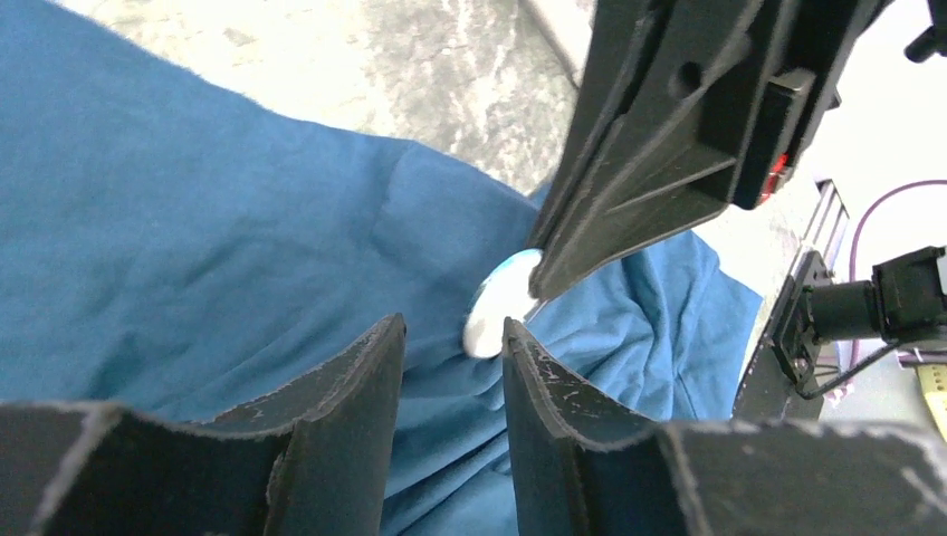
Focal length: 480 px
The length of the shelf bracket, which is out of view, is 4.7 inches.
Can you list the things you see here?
Blue cloth, small white object, black grippers, cables
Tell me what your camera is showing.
A black gripper is touching a small white object above a rumpled blue cloth, with another pair of black fingers in the foreground.
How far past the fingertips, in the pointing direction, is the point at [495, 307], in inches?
0.4
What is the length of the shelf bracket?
The shelf bracket is 4.7 inches long.
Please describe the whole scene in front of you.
A rumpled blue cloth lies across a pale, mottled surface, with two dark gripper fingers reaching in from the bottom of the view. Another black gripper comes down from the upper right, with a small white, rounded object at its tip. Black equipment and cables are visible off to the right.
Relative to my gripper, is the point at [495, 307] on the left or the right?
right
